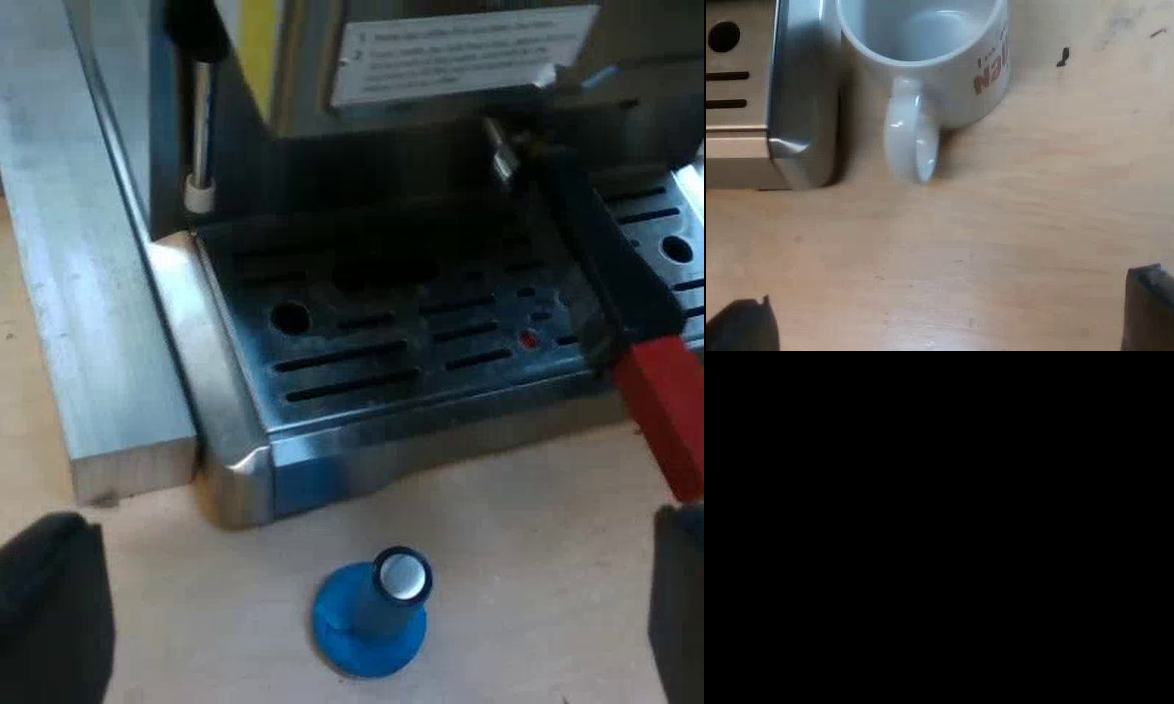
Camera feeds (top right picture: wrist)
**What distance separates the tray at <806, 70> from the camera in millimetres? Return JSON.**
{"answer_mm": 337}

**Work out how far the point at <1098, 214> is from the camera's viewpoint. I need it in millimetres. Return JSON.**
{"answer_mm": 350}

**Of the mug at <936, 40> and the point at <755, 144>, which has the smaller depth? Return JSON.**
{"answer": "point at <755, 144>"}

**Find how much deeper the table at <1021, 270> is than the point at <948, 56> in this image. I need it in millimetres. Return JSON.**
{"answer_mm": 65}

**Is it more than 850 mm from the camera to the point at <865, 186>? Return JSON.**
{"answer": false}

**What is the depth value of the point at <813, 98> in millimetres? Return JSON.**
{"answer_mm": 335}

